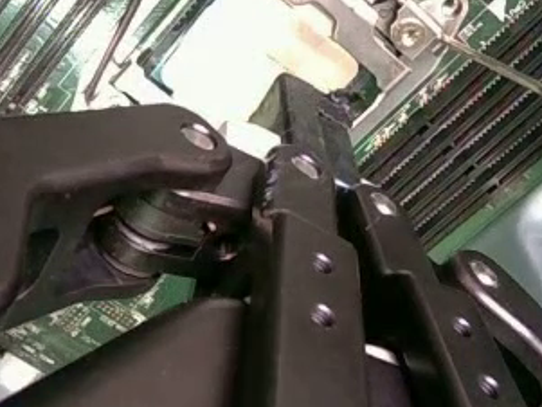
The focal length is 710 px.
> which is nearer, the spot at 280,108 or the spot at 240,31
The spot at 280,108.
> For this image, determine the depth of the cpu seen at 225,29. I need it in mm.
185 millimetres.
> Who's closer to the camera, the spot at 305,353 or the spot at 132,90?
The spot at 305,353.
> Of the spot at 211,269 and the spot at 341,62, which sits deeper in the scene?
The spot at 341,62.
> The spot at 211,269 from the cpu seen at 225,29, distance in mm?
91 millimetres.
